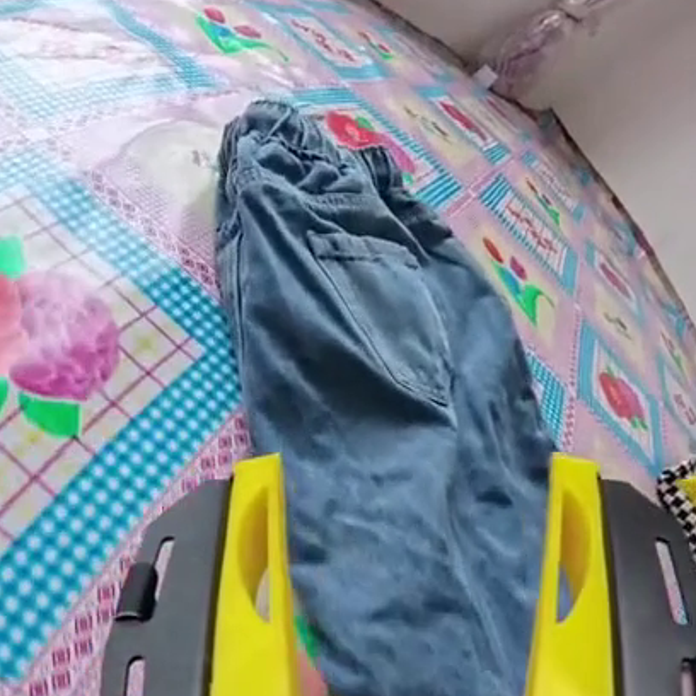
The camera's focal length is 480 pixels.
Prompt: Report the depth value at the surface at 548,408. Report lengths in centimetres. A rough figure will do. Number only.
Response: 53

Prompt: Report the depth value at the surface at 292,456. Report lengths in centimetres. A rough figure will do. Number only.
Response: 28

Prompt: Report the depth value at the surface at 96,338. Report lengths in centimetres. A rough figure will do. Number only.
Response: 27

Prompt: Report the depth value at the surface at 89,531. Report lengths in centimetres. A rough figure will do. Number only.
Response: 20

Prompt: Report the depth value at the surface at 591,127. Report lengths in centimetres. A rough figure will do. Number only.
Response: 162

